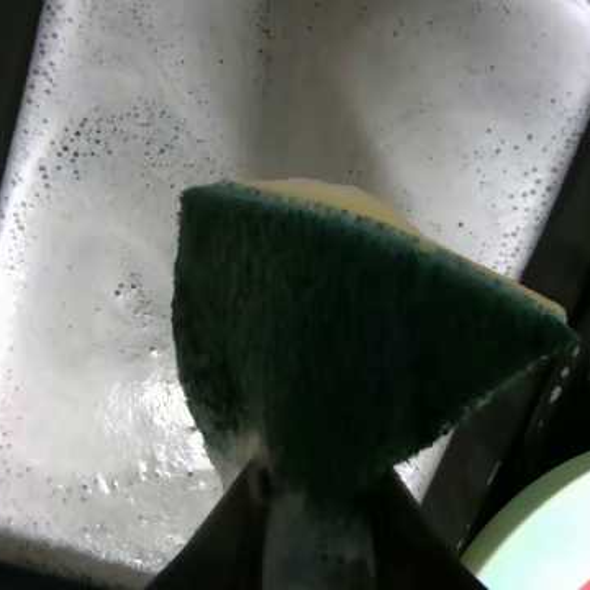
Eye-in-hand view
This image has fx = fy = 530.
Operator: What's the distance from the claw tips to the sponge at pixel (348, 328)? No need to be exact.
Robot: About 3 cm.
